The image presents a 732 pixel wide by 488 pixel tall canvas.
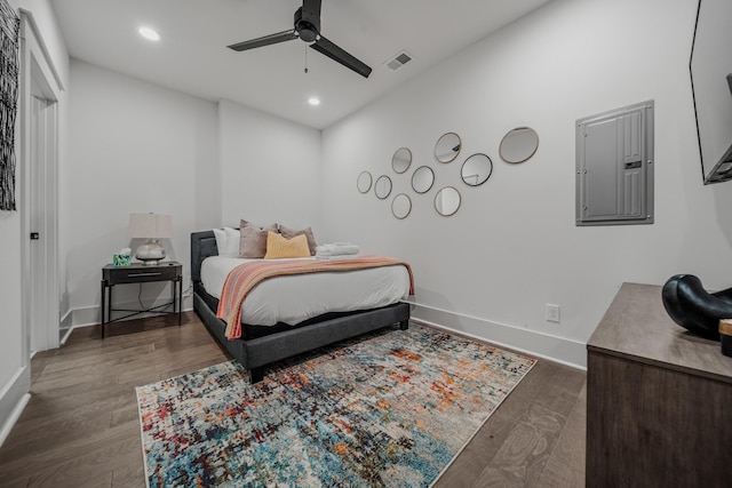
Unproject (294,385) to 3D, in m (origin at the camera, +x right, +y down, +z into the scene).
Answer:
(-0.46, 0.91, 1.82)

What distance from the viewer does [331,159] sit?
15.3ft

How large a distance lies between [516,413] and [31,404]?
2728 mm

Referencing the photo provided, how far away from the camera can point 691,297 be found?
85 cm

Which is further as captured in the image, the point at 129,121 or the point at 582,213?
the point at 129,121

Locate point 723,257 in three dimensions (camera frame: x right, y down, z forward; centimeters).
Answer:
(205, 8, 162)

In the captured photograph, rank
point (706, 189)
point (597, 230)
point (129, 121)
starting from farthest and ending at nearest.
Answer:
1. point (129, 121)
2. point (597, 230)
3. point (706, 189)

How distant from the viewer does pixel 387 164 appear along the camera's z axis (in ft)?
12.1

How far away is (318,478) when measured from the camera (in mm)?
1143

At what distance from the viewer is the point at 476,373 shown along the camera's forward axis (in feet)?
6.63

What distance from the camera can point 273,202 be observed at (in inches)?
169

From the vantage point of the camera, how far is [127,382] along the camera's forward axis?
188 cm

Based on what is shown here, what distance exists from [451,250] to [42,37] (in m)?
3.58

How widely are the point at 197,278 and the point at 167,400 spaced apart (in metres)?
2.11

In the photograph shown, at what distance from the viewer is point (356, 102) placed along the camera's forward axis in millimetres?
3930

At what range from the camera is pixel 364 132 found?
405 centimetres

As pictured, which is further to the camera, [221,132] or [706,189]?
[221,132]

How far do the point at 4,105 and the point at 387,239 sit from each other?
3.14m

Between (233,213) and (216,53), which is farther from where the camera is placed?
(233,213)

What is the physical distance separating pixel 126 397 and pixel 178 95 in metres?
3.57

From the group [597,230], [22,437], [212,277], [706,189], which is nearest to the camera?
[22,437]

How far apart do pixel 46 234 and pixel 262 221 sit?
2.17 meters

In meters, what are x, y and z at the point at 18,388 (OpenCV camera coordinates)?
(-1.90, 0.79, 1.55)
